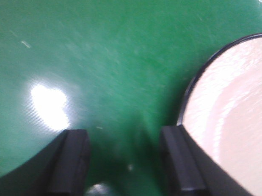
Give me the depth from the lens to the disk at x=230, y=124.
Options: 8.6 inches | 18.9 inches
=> 8.6 inches
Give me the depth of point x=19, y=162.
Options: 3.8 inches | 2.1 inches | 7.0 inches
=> 7.0 inches
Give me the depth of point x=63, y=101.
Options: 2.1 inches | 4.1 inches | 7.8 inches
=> 7.8 inches
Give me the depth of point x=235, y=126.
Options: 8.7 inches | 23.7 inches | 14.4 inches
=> 8.7 inches
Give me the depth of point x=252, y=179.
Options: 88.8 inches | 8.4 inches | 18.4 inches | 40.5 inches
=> 8.4 inches
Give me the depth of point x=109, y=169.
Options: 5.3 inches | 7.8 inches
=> 7.8 inches
